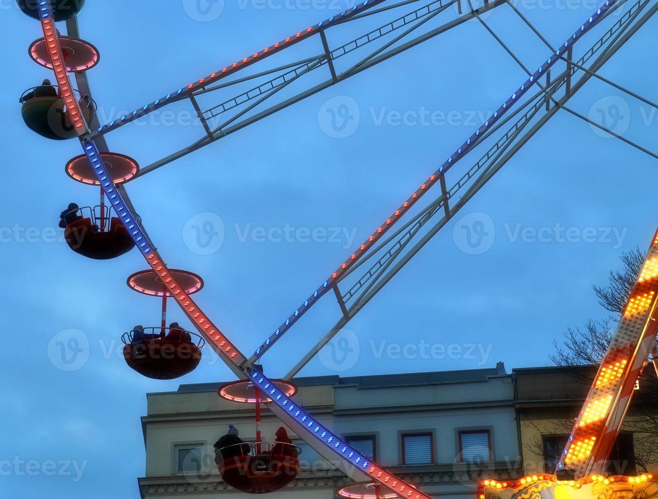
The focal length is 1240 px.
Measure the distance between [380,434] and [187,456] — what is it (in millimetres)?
5333

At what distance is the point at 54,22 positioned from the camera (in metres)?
19.0

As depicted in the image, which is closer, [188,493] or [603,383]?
[603,383]

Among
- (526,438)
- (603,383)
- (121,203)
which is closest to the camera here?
(603,383)

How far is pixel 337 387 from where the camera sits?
1326 inches

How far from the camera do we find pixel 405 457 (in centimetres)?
3300

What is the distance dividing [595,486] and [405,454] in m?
19.4

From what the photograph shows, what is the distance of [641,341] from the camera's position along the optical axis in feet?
48.2

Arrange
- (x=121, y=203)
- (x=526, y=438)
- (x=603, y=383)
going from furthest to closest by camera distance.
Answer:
(x=526, y=438) → (x=121, y=203) → (x=603, y=383)

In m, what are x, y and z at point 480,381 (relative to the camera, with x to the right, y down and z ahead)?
(4.04, 3.50, 33.03)

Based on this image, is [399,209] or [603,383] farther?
[399,209]

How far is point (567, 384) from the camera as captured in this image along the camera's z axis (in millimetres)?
31516

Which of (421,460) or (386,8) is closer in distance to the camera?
(386,8)

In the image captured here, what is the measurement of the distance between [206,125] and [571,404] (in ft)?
54.2

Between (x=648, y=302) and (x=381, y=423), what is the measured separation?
18.9 meters

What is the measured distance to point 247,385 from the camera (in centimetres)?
1688

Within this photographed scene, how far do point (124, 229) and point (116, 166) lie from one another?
97cm

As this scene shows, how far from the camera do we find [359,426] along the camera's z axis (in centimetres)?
3319

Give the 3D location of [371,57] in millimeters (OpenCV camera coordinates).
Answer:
(618, -2794, 18047)

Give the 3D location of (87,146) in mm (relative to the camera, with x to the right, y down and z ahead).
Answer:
(-3555, -1517, 18266)

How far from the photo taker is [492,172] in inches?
718

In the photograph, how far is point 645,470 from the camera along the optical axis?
28891mm

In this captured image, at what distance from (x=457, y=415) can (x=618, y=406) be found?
1866 cm
